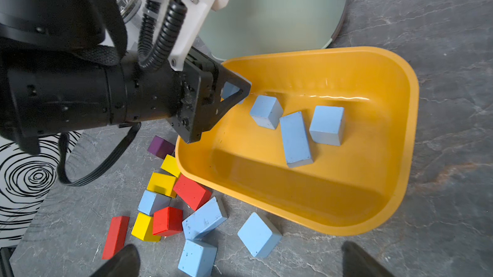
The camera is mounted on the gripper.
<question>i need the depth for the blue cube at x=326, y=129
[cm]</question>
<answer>That's 22.0 cm.</answer>
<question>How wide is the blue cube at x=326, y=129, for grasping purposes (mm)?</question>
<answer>I'd say 32 mm.</answer>
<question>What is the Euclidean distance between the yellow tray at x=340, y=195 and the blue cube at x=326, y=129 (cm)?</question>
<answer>Somewhere around 6.5 cm.</answer>
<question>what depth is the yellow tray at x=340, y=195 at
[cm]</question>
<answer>I'd estimate 21.5 cm.</answer>
